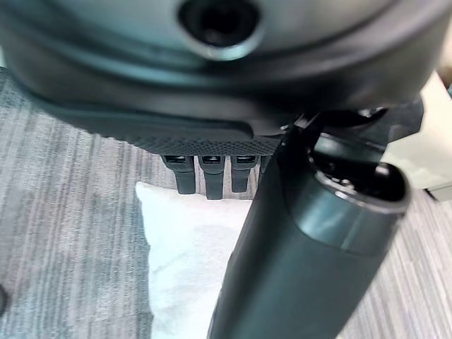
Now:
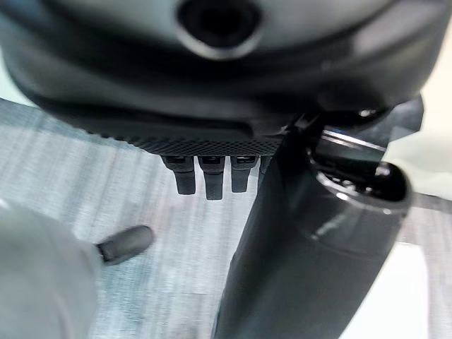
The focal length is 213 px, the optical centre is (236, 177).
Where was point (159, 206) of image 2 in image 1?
[73, 218]
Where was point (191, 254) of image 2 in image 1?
[134, 280]
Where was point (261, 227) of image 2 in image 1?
on the gripper
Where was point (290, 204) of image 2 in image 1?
on the gripper
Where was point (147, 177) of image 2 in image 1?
[45, 176]
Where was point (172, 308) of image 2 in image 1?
out of view
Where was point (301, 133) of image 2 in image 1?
on the gripper
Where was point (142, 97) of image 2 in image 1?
on the gripper
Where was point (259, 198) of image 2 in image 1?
on the gripper
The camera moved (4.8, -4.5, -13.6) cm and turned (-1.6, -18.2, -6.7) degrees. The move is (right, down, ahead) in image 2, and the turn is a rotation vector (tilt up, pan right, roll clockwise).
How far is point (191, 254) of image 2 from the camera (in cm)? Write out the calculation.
Same point in image 1: (134, 280)
Lens distortion: small
Corrected for the turn = (134, 280) rotated by (1.6, 18.2, 6.7) degrees = (200, 256)
Shift in x = 200 − 191 = 9 px, too small to triangulate
Estimated depth ≈ 58.5 cm
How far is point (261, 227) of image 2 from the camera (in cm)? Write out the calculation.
Same point in image 1: it moves with the camera, so can't triangulate
Estimated depth ≈ 7.8 cm
